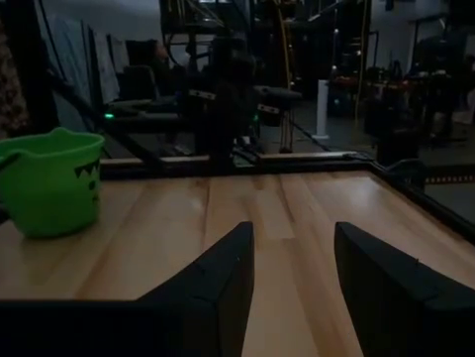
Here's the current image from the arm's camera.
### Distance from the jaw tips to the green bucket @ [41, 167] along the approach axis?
0.298 metres

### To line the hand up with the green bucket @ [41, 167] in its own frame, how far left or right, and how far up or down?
left: 0.305 metres and down: 0.074 metres

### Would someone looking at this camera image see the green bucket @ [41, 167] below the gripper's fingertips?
no

